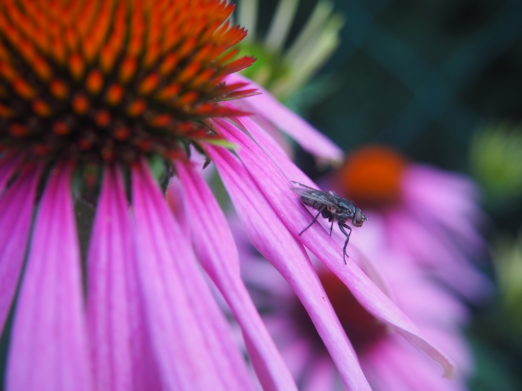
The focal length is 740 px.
In this image, the depth of the drooping petal at x=325, y=242 is roughly 6.9 cm.
